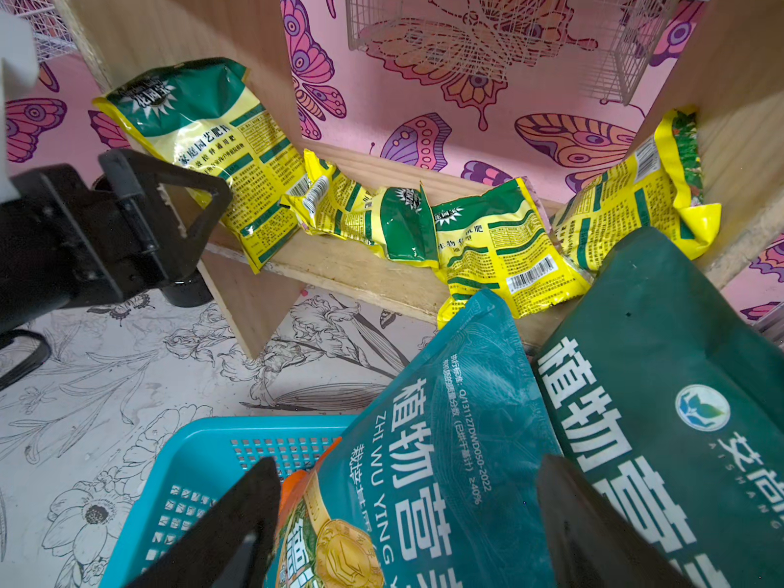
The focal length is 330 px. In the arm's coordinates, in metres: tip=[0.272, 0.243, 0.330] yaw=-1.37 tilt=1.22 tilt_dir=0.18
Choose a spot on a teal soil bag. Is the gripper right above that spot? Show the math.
Teal soil bag: pixel (412, 509)
Where the gripper would land: (401, 544)
Error right in the image ≈ 0.006 m
Error up in the image ≈ 0.015 m
Image right, in the arm's axes = (cos(yaw), sin(yaw)) = (cos(-1.37), sin(-1.37)) = (0.199, -0.980)
Image up, in the arm's axes = (-sin(yaw), cos(yaw)) = (0.980, 0.199)
Move = error right × image right + error up × image up = 0.006 × (0.199, -0.980) + 0.015 × (0.980, 0.199) = (0.016, -0.003) m
Target = tip + move = (0.272, 0.243) + (0.016, -0.003) = (0.288, 0.240) m
Length of the move = √(0.016² + (-0.003)²) = 0.016 m
Lined up (within 0.02 m)? 0.016 < 0.02, so yes
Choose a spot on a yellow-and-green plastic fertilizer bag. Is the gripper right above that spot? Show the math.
Yellow-and-green plastic fertilizer bag: pixel (190, 111)
Where the gripper would land: (401, 544)
Error right in the image ≈ -0.162 m
Error up in the image ≈ 0.219 m
Image right, in the arm's axes = (cos(yaw), sin(yaw)) = (cos(-1.37), sin(-1.37)) = (0.199, -0.980)
Image up, in the arm's axes = (-sin(yaw), cos(yaw)) = (0.980, 0.199)
Move = error right × image right + error up × image up = -0.162 × (0.199, -0.980) + 0.219 × (0.980, 0.199) = (0.182, 0.202) m
Target = tip + move = (0.272, 0.243) + (0.182, 0.202) = (0.454, 0.445) m
Length of the move = √(0.182² + 0.202²) = 0.272 m
Lined up (within 0.02 m)? 0.272 ≥ 0.02, so no
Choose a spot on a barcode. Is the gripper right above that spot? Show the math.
Barcode: pixel (546, 266)
Where the gripper would land: (401, 544)
Error right in the image ≈ 0.103 m
Error up in the image ≈ 0.154 m
Image right, in the arm's axes = (cos(yaw), sin(yaw)) = (cos(-1.37), sin(-1.37)) = (0.199, -0.980)
Image up, in the arm's axes = (-sin(yaw), cos(yaw)) = (0.980, 0.199)
Move = error right × image right + error up × image up = 0.103 × (0.199, -0.980) + 0.154 × (0.980, 0.199) = (0.171, -0.070) m
Target = tip + move = (0.272, 0.243) + (0.171, -0.070) = (0.443, 0.173) m
Length of the move = √(0.171² + (-0.070)²) = 0.185 m
Lined up (within 0.02 m)? 0.185 ≥ 0.02, so no
